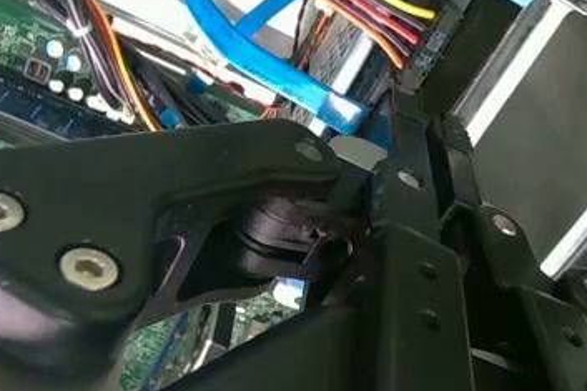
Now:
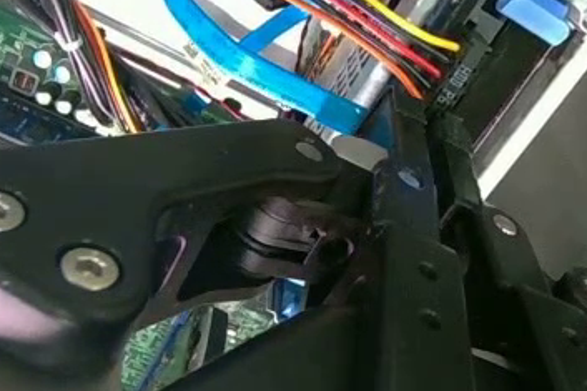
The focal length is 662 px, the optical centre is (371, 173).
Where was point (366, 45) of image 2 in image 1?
[352, 17]
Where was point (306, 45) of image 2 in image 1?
[303, 27]
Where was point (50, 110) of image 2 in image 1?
[63, 97]
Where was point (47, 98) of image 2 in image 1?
[60, 86]
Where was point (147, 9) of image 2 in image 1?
out of view
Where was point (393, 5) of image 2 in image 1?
out of view
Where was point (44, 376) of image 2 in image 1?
on the gripper
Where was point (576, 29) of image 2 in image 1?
out of view
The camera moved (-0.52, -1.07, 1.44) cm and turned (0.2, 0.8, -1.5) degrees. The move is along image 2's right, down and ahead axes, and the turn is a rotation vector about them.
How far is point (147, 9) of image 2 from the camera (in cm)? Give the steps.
In image 1: out of view, so can't triangulate
Estimated depth ≈ 30.0 cm
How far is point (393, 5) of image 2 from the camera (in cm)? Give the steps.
In image 1: out of view, so can't triangulate
Estimated depth ≈ 19.7 cm
